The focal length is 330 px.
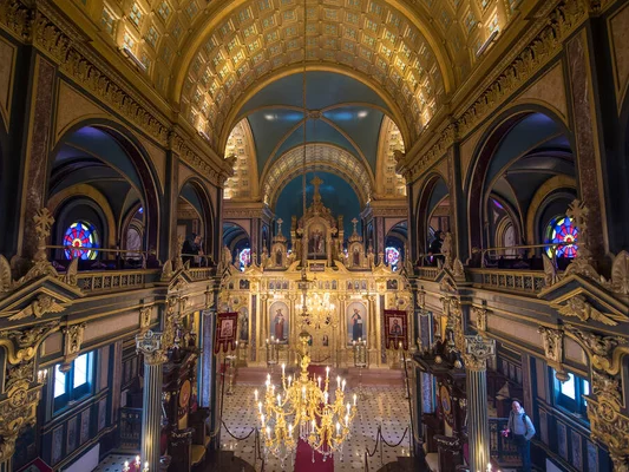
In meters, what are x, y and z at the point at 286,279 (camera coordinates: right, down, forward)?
(-1.82, 2.75, 20.80)

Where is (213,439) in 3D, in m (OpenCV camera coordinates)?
(-3.72, 7.46, 11.88)

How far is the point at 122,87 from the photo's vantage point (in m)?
7.31

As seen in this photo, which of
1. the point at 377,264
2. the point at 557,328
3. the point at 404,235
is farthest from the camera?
the point at 404,235

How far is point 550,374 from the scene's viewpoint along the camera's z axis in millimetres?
11352

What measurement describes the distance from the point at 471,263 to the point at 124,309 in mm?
8674

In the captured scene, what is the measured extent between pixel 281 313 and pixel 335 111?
12785mm

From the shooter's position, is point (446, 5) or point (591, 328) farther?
point (446, 5)

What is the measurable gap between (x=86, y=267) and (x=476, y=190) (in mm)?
10454

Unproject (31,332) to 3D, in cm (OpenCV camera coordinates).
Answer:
(-423, 144, 476)

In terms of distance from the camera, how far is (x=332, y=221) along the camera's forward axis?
23.4m

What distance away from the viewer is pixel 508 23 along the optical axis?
6.73 metres

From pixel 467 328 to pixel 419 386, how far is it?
516cm

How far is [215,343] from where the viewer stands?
42.1ft

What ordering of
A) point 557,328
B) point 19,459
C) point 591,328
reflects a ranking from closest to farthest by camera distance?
point 591,328, point 557,328, point 19,459

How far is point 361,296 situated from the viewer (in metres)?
20.6

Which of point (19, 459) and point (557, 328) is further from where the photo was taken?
point (19, 459)

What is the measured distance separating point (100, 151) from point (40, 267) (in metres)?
5.87

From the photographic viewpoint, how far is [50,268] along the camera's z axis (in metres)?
4.89

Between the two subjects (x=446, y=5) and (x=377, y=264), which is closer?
(x=446, y=5)

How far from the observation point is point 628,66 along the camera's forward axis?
14.0 ft

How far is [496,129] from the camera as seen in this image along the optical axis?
7469 mm

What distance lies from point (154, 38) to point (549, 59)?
9.04 metres
